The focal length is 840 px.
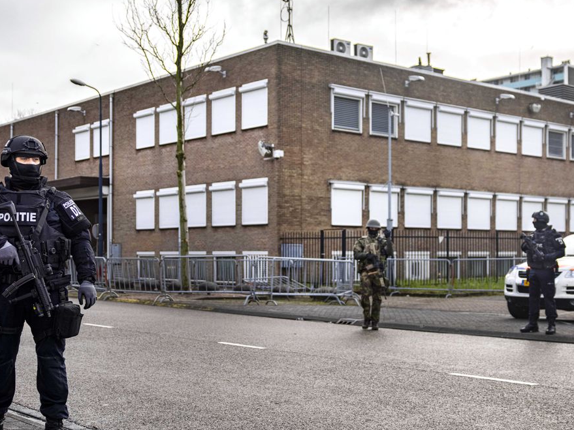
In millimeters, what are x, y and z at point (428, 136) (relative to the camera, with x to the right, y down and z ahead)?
(5851, -3251, 34924)

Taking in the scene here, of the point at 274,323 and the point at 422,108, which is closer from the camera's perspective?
the point at 274,323

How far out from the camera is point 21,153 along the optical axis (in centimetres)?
560

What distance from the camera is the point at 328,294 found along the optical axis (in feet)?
67.8

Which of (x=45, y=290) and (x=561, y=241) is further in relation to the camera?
(x=561, y=241)

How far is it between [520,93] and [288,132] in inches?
563

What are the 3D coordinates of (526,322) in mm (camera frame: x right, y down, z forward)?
(4439, 2001, 15643)

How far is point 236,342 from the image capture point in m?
11.9

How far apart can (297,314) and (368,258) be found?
11.1ft

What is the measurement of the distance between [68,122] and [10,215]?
129 feet

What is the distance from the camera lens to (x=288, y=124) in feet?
99.0

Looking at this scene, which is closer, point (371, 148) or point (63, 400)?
point (63, 400)

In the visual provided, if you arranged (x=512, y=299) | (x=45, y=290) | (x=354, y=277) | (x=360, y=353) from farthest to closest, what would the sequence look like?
1. (x=354, y=277)
2. (x=512, y=299)
3. (x=360, y=353)
4. (x=45, y=290)

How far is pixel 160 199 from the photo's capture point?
3583 cm

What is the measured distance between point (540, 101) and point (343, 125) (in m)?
12.9

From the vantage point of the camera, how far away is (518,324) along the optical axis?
49.9 feet

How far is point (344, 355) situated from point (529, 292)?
15.9ft

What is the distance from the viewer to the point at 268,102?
30498mm

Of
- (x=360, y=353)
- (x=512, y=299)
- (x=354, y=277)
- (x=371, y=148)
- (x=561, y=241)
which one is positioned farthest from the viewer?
(x=371, y=148)

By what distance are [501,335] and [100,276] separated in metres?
14.3

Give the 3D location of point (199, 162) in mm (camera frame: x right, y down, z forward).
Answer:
(-3515, -2100, 33929)

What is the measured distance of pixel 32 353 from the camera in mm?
10456

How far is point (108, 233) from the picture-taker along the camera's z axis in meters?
39.3
